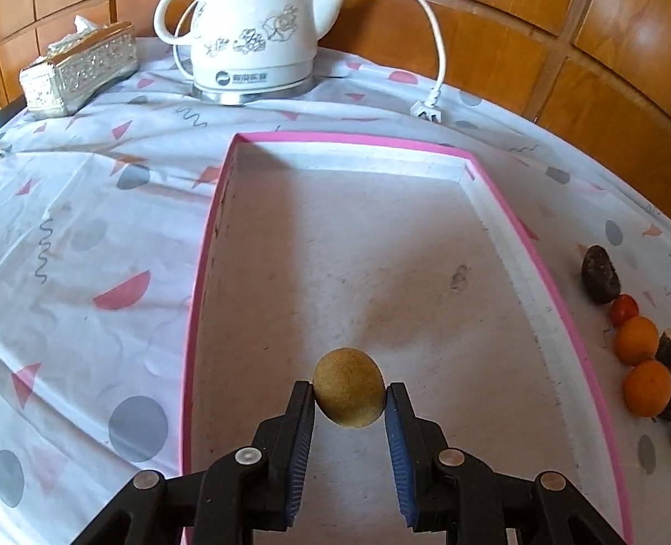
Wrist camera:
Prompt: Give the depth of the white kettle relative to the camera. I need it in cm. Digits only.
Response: 26.9

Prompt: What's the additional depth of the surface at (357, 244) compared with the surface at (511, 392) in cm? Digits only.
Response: 5.1

